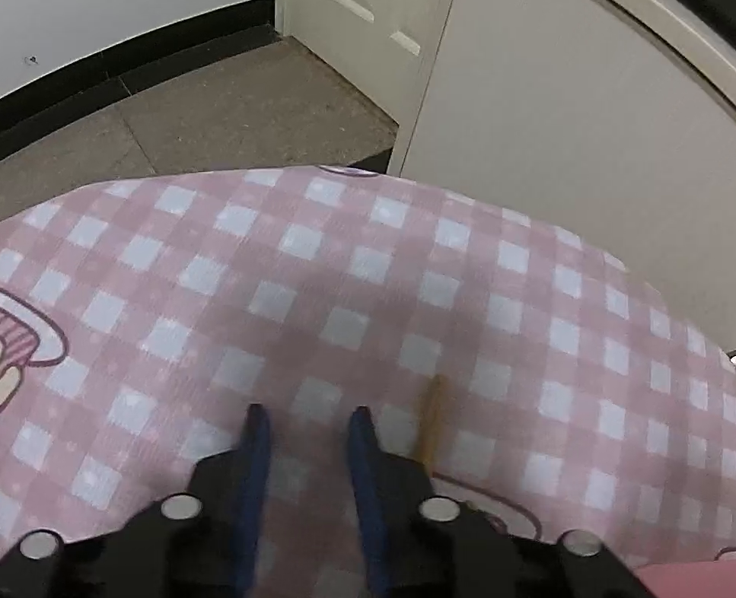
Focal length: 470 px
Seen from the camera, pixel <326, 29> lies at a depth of 122 cm.
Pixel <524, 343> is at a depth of 15 cm.
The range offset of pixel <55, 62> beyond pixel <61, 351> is 88 cm.
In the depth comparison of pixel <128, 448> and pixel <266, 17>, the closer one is pixel <128, 448>.
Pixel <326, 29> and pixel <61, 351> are 137 cm apart.
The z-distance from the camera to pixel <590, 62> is 26 cm.
